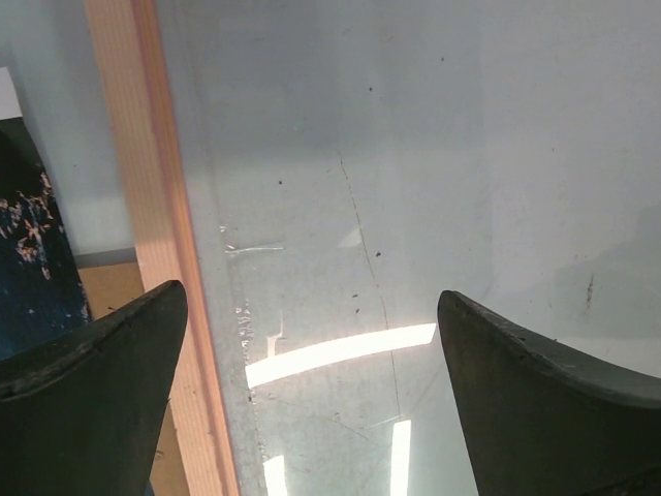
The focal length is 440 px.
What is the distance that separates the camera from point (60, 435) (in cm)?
7.6

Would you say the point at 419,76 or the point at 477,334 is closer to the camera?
the point at 477,334

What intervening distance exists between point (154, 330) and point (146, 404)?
20 millimetres

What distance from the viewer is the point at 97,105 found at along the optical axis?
0.553ft

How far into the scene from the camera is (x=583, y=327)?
24.8 cm

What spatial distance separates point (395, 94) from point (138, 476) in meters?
0.167

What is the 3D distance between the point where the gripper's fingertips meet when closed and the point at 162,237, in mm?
71

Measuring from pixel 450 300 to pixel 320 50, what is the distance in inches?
4.46

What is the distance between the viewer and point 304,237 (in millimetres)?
201

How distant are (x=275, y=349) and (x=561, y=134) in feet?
0.559

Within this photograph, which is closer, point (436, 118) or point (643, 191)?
point (436, 118)

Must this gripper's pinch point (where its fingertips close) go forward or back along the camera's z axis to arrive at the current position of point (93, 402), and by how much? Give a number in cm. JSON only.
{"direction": "back", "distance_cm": 6.2}

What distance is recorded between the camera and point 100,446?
0.296ft

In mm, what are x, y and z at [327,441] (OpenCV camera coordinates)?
(-2, 103, 235)

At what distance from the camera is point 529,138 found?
210 millimetres

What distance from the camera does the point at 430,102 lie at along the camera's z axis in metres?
0.196

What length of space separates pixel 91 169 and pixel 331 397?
0.506 ft

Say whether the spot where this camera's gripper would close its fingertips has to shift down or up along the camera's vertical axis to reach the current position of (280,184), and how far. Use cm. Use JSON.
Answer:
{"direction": "up", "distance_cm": 4.6}

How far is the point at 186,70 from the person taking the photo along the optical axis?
6.77 inches

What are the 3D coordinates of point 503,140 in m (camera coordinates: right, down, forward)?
(0.080, -0.050, 0.208)

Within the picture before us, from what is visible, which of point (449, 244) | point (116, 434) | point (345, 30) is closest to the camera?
point (116, 434)

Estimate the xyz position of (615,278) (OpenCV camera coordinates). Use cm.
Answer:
(15.3, 1.6, 24.3)

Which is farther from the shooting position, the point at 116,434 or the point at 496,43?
the point at 496,43

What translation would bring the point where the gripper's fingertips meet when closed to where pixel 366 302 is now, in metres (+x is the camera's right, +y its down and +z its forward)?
(0.024, 0.008, 0.067)

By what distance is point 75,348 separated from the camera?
0.093 metres

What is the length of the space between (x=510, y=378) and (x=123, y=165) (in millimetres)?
151

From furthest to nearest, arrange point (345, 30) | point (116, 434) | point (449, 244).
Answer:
point (449, 244), point (345, 30), point (116, 434)
